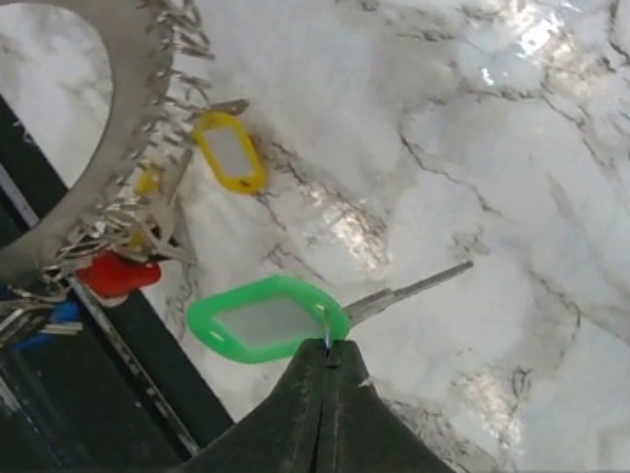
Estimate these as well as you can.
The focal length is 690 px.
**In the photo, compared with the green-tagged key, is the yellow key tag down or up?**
up

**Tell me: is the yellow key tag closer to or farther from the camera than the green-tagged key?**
farther

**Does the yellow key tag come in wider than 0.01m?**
yes

